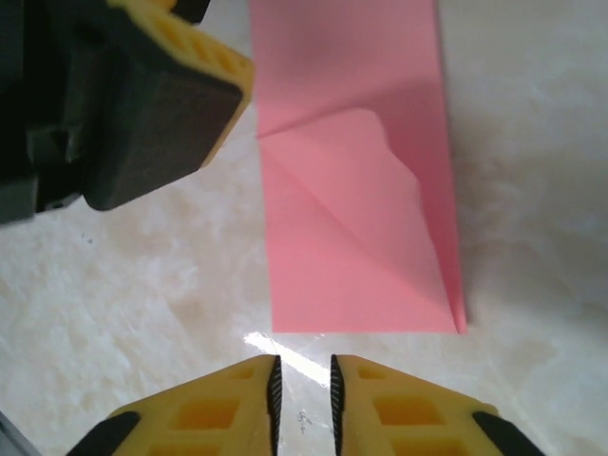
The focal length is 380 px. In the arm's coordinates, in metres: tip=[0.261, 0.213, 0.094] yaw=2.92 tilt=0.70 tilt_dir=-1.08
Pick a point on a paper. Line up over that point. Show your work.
Paper: at (362, 237)
Going straight down, the gripper lands at: (397, 320)
Offset right in the picture: about -0.016 m
Offset up in the picture: about 0.037 m
Picture right, in the arm's axes = (cos(yaw), sin(yaw)) = (cos(2.92), sin(2.92)) = (-0.976, 0.220)
Picture up, in the arm's axes = (-sin(yaw), cos(yaw)) = (-0.220, -0.976)
Move = offset right * picture right + offset up * picture up = -0.016 * (-0.976, 0.220) + 0.037 * (-0.220, -0.976) = (0.007, -0.040) m
Target = tip + move = (0.261, 0.213) + (0.007, -0.040) = (0.268, 0.173) m
Length of the move = sqrt(0.007^2 + (-0.040)^2) = 0.041 m
Lined up already (within 0.02 m)? 0.041 >= 0.02, so no
